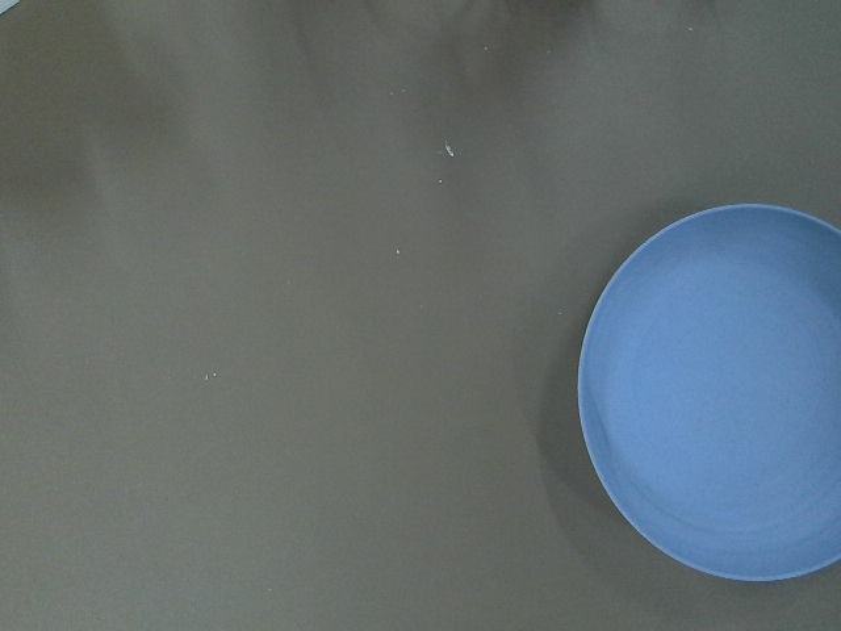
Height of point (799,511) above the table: 23 mm
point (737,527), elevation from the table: 20 mm
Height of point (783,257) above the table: 17 mm
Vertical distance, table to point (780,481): 18 mm
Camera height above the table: 371 mm
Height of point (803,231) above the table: 25 mm
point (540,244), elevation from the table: 0 mm
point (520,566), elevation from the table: 0 mm
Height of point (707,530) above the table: 20 mm
